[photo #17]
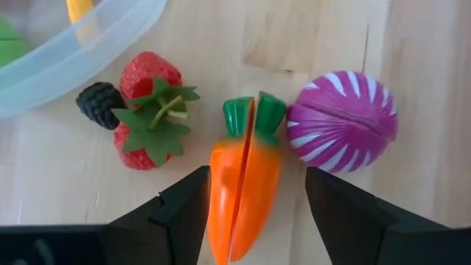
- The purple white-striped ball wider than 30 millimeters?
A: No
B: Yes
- B: Yes
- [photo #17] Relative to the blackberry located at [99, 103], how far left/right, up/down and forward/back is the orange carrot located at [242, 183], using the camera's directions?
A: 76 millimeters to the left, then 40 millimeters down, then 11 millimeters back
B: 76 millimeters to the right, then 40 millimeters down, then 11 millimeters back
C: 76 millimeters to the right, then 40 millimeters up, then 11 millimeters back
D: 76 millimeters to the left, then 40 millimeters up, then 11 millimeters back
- B: 76 millimeters to the right, then 40 millimeters down, then 11 millimeters back
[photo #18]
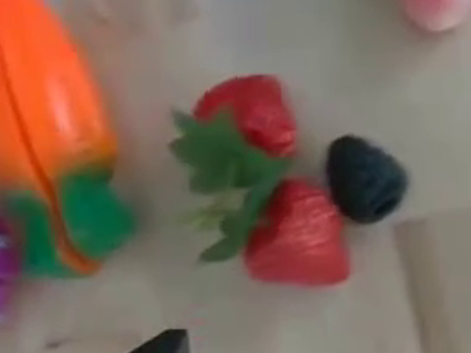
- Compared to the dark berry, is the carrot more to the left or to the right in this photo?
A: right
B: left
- B: left
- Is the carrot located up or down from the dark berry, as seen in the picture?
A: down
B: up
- B: up
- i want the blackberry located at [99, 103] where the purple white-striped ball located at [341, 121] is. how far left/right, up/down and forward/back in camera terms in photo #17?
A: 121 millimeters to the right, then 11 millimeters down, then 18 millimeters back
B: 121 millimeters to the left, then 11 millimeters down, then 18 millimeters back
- A: 121 millimeters to the right, then 11 millimeters down, then 18 millimeters back
